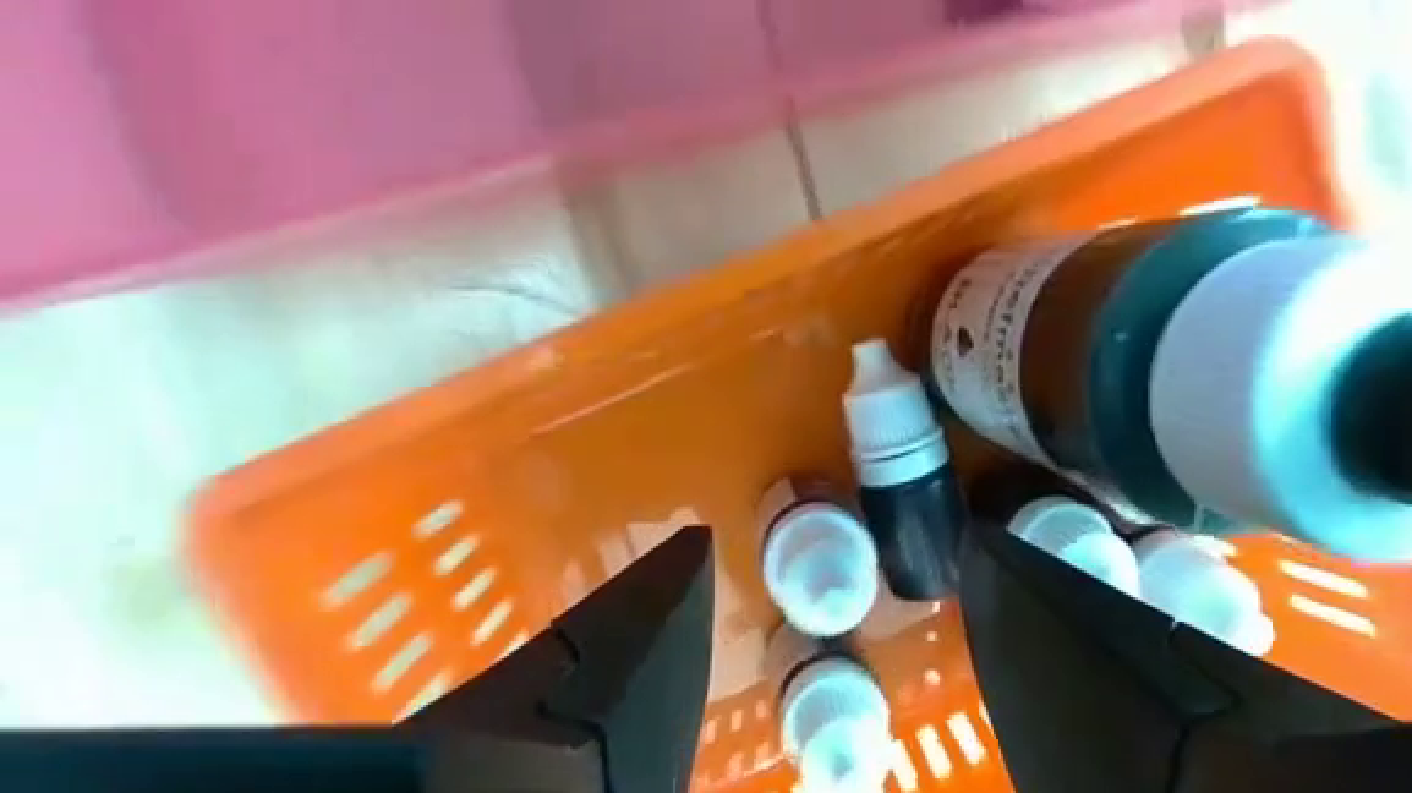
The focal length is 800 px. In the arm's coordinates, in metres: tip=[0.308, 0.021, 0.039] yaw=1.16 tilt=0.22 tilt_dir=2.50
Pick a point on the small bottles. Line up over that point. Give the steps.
Small bottles: at (887, 473)
Spot straight below the gripper: (842, 535)
Offset right in the image ≈ 0.009 m
Offset up in the image ≈ 0.006 m
Image right, in the arm's axes = (cos(yaw), sin(yaw)) = (cos(1.16), sin(1.16)) = (0.399, 0.917)
Image up, in the arm's axes = (-sin(yaw), cos(yaw)) = (-0.917, 0.399)
Move = offset right × image right + offset up × image up = 0.009 × (0.399, 0.917) + 0.006 × (-0.917, 0.399) = (-0.002, 0.011) m
Target = tip + move = (0.308, 0.021) + (-0.002, 0.011) = (0.306, 0.032) m
Distance to move = √((-0.002)² + 0.011²) = 0.011 m
Lined up to begin with (within 0.02 m)? 0.011 < 0.02, so yes
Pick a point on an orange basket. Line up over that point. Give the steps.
Orange basket: at (370, 583)
Spot straight below the gripper: (842, 535)
Offset right in the image ≈ -0.071 m
Offset up in the image ≈ -0.006 m
Image right, in the arm's axes = (cos(yaw), sin(yaw)) = (cos(1.16), sin(1.16)) = (0.399, 0.917)
Image up, in the arm's axes = (-sin(yaw), cos(yaw)) = (-0.917, 0.399)
Move = offset right × image right + offset up × image up = -0.071 × (0.399, 0.917) + (-0.006) × (-0.917, 0.399) = (-0.023, -0.068) m
Target = tip + move = (0.308, 0.021) + (-0.023, -0.068) = (0.285, -0.047) m
Distance to move = √((-0.023)² + (-0.068)²) = 0.072 m
Lined up to begin with (within 0.02 m)? 0.072 ≥ 0.02, so no
